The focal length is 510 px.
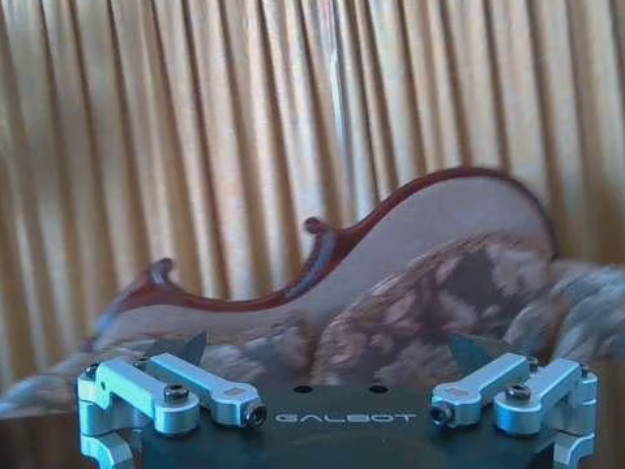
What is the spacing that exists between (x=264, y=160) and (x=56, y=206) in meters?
1.022

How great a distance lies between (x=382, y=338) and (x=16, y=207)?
190.9 centimetres

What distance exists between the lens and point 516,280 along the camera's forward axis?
1464 millimetres

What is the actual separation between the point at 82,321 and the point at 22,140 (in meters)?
0.913

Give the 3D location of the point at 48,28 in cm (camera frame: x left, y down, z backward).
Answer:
(123.4, -97.0, -233.3)

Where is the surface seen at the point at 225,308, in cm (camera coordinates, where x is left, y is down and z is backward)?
(31.1, 26.2, -182.2)

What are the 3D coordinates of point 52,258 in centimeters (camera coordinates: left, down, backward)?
(124.5, 11.5, -242.1)

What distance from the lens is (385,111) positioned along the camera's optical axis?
7.553ft

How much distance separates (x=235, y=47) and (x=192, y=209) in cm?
76.5

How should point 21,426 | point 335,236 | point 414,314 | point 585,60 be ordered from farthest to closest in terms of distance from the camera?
point 585,60
point 335,236
point 414,314
point 21,426

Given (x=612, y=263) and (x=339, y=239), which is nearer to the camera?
(x=339, y=239)

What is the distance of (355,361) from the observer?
4.852 feet

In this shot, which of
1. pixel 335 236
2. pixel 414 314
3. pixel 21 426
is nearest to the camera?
pixel 21 426

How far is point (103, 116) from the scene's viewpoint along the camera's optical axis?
2.356 m

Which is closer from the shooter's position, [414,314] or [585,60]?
[414,314]

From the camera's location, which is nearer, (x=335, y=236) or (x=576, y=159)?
(x=335, y=236)

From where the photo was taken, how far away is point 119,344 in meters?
1.612

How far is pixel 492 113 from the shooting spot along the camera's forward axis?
2.280 metres

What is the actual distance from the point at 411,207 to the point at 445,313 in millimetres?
421

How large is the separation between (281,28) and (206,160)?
2.257 feet

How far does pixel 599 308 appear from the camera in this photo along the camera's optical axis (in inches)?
41.39

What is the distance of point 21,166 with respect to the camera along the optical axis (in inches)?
94.02

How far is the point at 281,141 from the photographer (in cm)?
231.0
